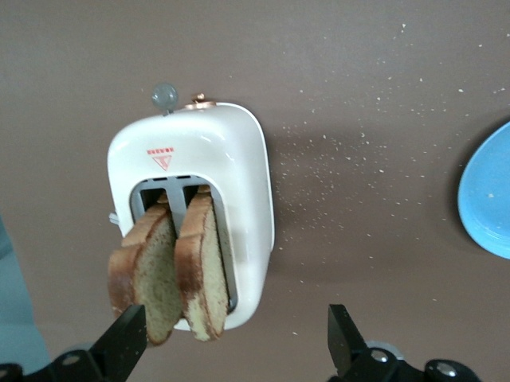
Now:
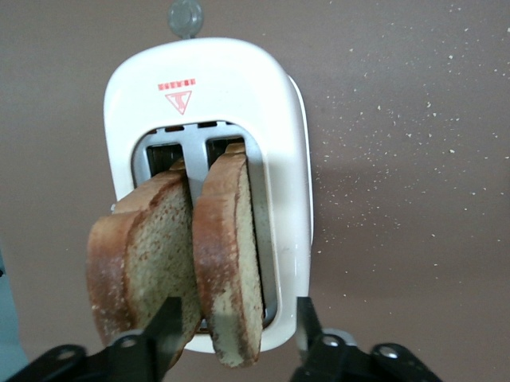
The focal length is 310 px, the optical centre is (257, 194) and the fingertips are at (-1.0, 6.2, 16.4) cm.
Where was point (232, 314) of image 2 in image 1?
[200, 311]
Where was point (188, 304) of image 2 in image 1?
[174, 299]
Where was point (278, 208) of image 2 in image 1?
[235, 234]
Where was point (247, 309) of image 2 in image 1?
[211, 305]
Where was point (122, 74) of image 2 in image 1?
[120, 141]
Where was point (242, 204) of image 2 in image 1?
[207, 237]
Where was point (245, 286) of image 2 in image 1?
[209, 291]
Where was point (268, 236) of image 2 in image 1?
[230, 252]
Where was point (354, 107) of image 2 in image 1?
[304, 136]
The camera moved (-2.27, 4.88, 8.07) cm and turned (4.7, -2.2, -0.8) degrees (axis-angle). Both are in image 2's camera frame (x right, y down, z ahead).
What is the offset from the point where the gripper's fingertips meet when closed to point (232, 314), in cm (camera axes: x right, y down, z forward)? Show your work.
Same point in image 1: (200, 311)
Lens distortion: small
Corrected for the turn = (200, 311) rotated by (-4.7, 2.2, 0.8) degrees = (209, 339)
Parallax in y = 339 − 314 = 25 px
Pixels from centre = 339 − 194 = 145 px
Depth = (focal length × move down − pixels from centre × move ahead) ÷ parallax = (310 × 4.88 − 145 × 8.07) ÷ 25 = (1512.8 − 1170.15) ÷ 25 = 342.65 ÷ 25 = 13.7 cm
Right of the camera = (x − centre x) × depth ÷ focal length = (232 − 257) × 13.7 ÷ 310 = -1.1 cm
Down from the camera = (y − centre y) × depth ÷ focal length = (314 − 194) × 13.7 ÷ 310 = 5.3 cm
From the fingertips = (right, down, depth) − fingertips = (-1.1, 5.3, 13.7) − (-1.0, 6.2, 16.4) = (-0.1, -0.9, -2.7) cm
Between the fingers? maybe
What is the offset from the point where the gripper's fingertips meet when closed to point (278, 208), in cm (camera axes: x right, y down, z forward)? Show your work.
Same point in image 1: (235, 234)
Lens distortion: small
Corrected for the turn = (235, 234) rotated by (-4.7, 2.2, 0.8) degrees = (246, 260)
Parallax in y = 260 − 208 = 52 px
Pixels from centre = 260 − 194 = 66 px
Depth = (focal length × move down − pixels from centre × move ahead) ÷ parallax = (310 × 4.88 − 66 × 8.07) ÷ 52 = (1512.8 − 532.62) ÷ 52 = 980.18 ÷ 52 = 18.8 cm
Right of the camera = (x − centre x) × depth ÷ focal length = (278 − 257) × 18.8 ÷ 310 = 1.3 cm
Down from the camera = (y − centre y) × depth ÷ focal length = (208 − 194) × 18.8 ÷ 310 = 0.8 cm
From the fingertips = (right, down, depth) − fingertips = (1.3, 0.8, 18.8) − (-1.0, 6.2, 16.4) = (2.3, -5.4, 2.4) cm
Between the fingers? no
